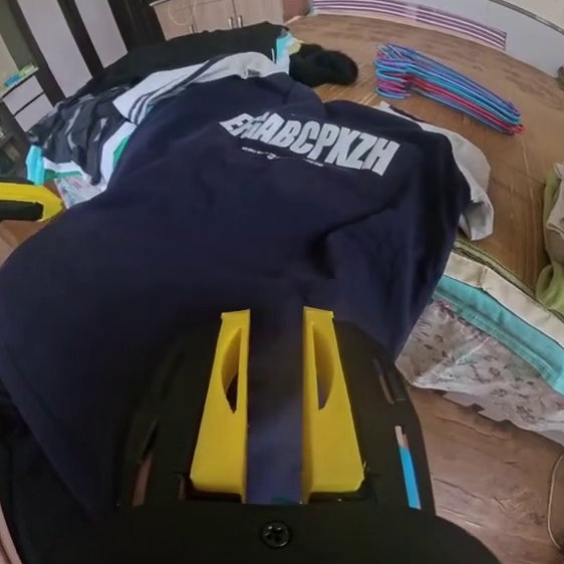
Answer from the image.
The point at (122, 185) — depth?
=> 42.6 cm
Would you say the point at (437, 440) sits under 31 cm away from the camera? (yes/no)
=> No
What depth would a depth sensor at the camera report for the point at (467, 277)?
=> 33.6 cm
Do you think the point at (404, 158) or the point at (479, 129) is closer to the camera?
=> The point at (404, 158)
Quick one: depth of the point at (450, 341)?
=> 42.9 cm
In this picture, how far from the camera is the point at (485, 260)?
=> 34.5 cm
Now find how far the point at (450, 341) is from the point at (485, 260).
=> 15.9 cm
